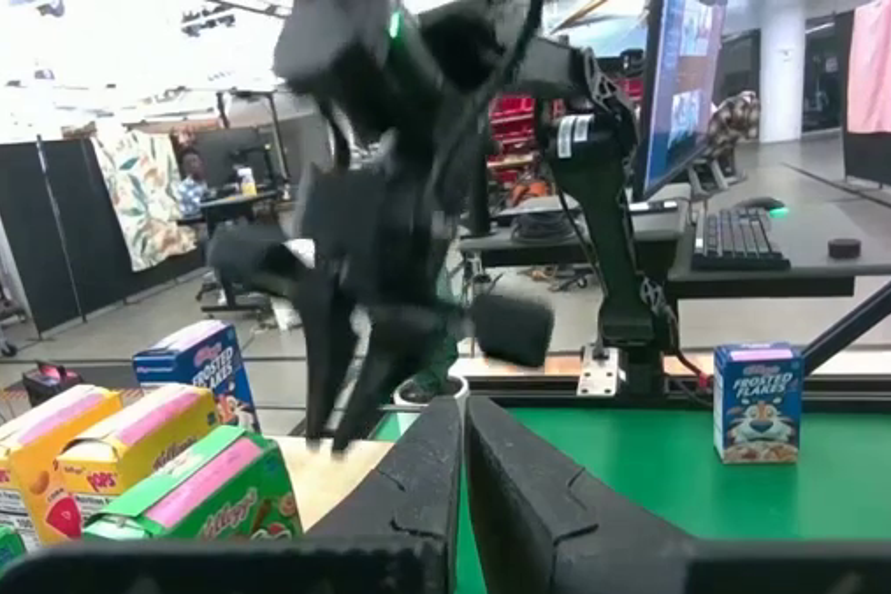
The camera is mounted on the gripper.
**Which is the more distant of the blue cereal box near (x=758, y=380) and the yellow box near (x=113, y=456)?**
My answer is the blue cereal box.

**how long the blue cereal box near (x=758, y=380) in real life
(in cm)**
Roughly 12.6 cm.

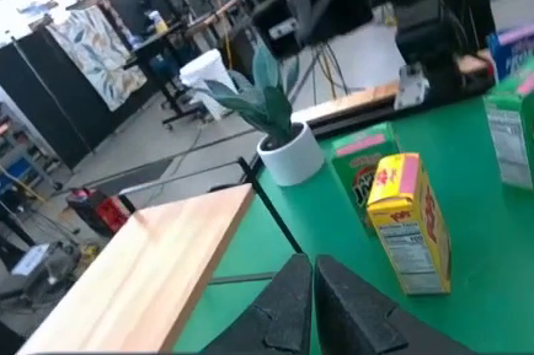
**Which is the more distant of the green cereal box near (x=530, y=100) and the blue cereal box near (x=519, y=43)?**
My answer is the blue cereal box.

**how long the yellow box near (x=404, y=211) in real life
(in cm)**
Roughly 14.1 cm.

